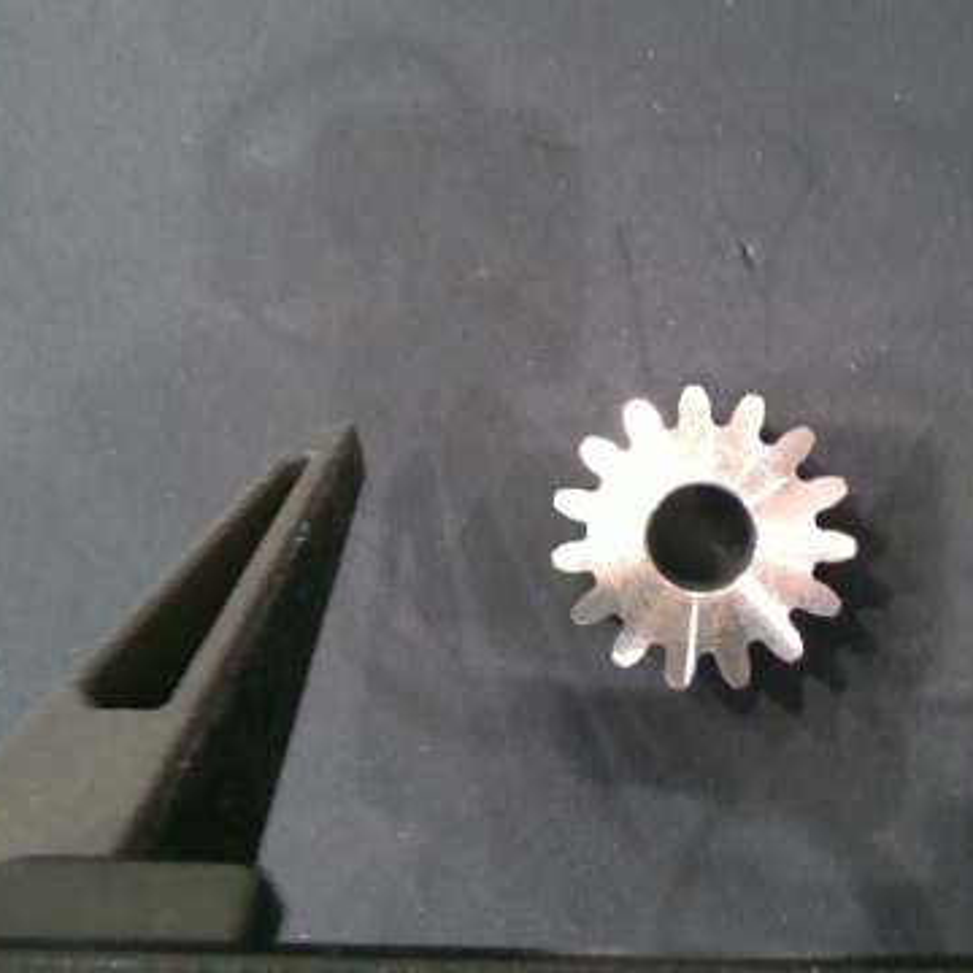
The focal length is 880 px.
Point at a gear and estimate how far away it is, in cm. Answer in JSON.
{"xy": [701, 550], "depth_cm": 13.6}
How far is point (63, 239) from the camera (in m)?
0.159
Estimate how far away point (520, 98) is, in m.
0.152
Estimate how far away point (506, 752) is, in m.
0.151
